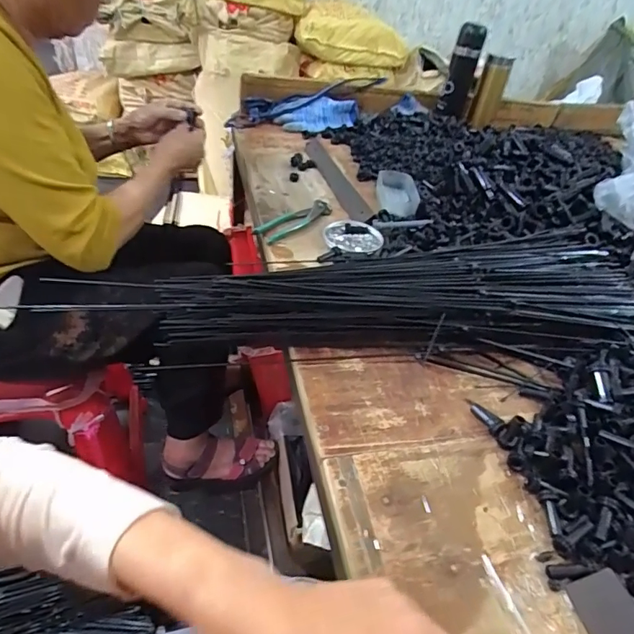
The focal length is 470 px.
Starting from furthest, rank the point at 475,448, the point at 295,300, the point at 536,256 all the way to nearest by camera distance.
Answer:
the point at 536,256 → the point at 295,300 → the point at 475,448

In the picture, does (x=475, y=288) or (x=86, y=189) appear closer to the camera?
(x=475, y=288)

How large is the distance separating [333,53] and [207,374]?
1.508 metres

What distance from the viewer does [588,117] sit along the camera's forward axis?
3.954 feet

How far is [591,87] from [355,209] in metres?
1.727

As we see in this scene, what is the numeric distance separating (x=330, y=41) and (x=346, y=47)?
3.54 inches

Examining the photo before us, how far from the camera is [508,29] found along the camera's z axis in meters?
2.418

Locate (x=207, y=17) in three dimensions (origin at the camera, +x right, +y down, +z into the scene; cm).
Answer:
(-48.1, -131.8, 207.9)

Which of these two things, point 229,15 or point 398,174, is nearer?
point 398,174

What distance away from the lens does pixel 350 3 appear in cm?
214.6

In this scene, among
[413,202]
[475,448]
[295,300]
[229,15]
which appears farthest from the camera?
[229,15]

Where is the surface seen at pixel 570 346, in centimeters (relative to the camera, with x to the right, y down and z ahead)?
(30.9, 3.5, 57.4)

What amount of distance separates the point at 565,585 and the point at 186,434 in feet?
2.480

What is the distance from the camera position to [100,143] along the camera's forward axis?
0.905 m

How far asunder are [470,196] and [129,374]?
3.150 feet

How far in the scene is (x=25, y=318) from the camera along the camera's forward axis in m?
0.700

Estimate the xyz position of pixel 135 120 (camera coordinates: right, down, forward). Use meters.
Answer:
(-0.338, -0.365, 0.877)

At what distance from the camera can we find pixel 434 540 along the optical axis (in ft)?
1.308

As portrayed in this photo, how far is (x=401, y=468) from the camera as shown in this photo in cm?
44.9

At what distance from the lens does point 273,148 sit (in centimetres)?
95.4

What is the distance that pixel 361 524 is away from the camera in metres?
0.406

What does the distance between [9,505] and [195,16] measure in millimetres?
2133

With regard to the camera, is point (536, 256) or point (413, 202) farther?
point (413, 202)
